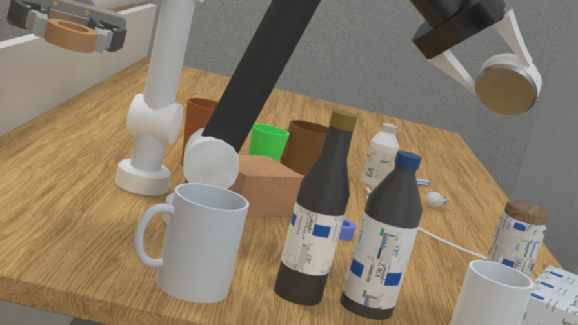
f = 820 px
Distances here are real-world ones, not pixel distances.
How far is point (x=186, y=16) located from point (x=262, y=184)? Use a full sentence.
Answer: The estimated distance from point (x=262, y=184) to point (x=186, y=16) is 27cm.
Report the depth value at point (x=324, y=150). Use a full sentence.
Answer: The range from the camera to point (x=324, y=150) is 95cm.
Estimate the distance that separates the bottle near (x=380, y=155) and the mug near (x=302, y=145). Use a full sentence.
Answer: distance from the bottle near (x=380, y=155) to the mug near (x=302, y=145) is roughly 16cm
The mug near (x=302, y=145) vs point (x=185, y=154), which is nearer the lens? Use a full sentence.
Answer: Of the mug near (x=302, y=145) and point (x=185, y=154), nearest the camera position is point (x=185, y=154).
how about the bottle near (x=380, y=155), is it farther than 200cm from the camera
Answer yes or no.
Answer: no
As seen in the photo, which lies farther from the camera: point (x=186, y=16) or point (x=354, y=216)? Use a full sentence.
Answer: Between point (x=186, y=16) and point (x=354, y=216), the more distant from the lens is point (x=354, y=216).
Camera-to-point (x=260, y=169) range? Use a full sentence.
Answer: Point (x=260, y=169) appears at a camera distance of 125cm.
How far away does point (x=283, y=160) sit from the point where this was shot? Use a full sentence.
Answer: The z-distance from the camera to point (x=283, y=160) is 156cm.
